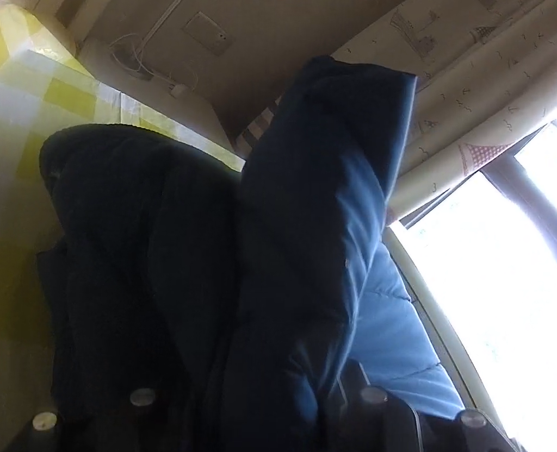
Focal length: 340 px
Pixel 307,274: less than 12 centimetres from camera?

yes

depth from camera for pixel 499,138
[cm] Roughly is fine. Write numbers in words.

seventy-four centimetres

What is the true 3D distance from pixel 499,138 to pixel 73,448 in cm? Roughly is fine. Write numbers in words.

ninety-nine centimetres

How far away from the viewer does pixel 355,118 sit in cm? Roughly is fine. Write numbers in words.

eleven centimetres

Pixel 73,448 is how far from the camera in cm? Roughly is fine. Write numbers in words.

six centimetres

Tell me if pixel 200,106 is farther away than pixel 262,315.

yes

